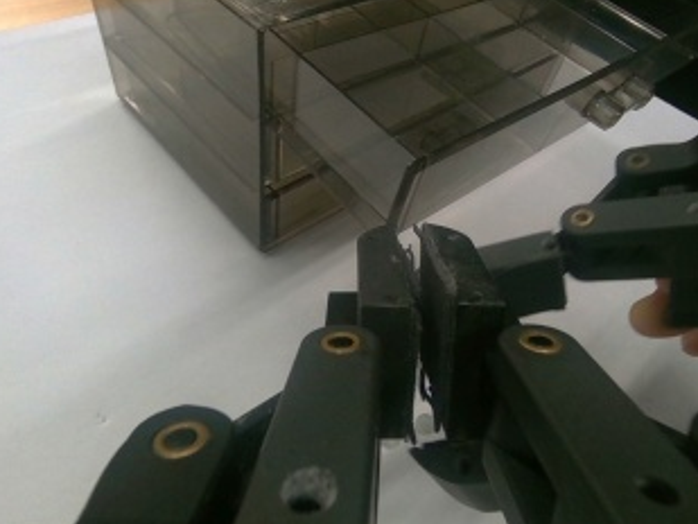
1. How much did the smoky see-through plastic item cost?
I can't tell from the photo.
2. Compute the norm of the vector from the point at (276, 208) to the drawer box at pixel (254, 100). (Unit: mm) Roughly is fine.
53 mm.
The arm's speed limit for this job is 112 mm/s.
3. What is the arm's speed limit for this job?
112 mm/s.
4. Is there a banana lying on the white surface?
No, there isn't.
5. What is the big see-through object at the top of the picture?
A plastic drawer box.
